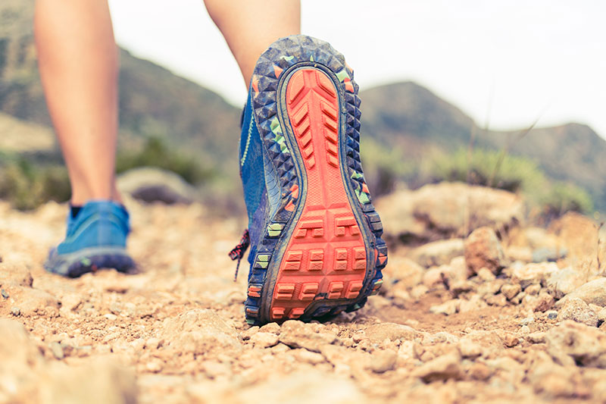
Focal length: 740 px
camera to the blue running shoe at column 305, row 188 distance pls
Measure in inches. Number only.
21.7
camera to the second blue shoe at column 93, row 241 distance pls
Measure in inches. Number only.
29.9
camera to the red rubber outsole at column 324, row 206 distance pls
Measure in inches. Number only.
21.7
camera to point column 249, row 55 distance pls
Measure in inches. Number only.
23.8
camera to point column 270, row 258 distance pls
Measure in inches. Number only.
21.5
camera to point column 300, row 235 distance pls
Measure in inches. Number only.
21.4
